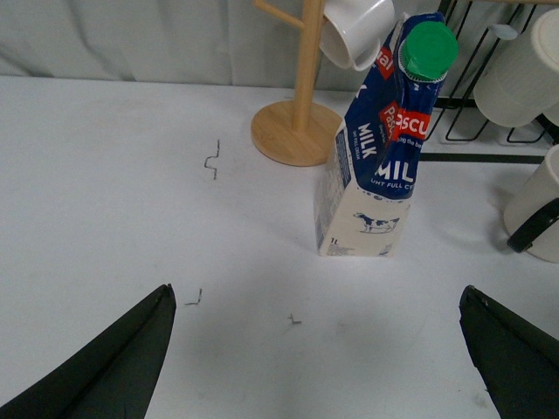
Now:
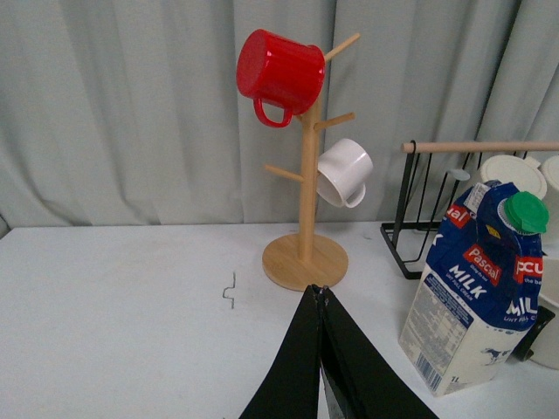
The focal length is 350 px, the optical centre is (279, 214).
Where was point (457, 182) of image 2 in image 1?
[497, 42]
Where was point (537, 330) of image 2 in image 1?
[548, 223]
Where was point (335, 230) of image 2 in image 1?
[337, 99]
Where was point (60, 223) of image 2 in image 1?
[16, 72]
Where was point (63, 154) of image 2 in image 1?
out of view
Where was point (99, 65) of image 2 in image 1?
out of view
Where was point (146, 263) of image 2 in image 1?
[118, 124]
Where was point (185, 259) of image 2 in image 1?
[163, 123]
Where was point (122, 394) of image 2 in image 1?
[93, 262]
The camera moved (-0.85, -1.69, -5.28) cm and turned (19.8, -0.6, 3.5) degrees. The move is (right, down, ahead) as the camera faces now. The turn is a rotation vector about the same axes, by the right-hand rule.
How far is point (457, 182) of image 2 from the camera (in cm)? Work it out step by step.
In image 1: (497, 42)
Lens distortion: small
Without the rotation = (497, 42) rotated by (-19.8, 0.6, -3.5) degrees = (473, 163)
Parallax in y = 163 - 182 = -19 px
Pixels from centre = 163 - 214 = -51 px
Depth = (focal length * move down - pixels from centre * move ahead) / parallax = (350 * (-1.69) - (-51) * (-5.28)) / (-19) = (-591.5 - 269.28) / (-19) = -860.78 / (-19) = 45.3 cm
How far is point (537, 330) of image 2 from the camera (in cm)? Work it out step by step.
In image 1: (548, 223)
Lens distortion: small
Without the rotation = (548, 223) rotated by (-19.8, 0.6, -3.5) degrees = (575, 332)
Parallax in x = 575 - 537 = 38 px
Pixels from centre = 575 - 279 = 296 px
Depth = (focal length * move right - pixels from centre * move ahead) / parallax = (350 * (-0.85) - 296 * (-5.28)) / 38 = (-297.5 - (-1562.88)) / 38 = 1265.38 / 38 = 33.3 cm
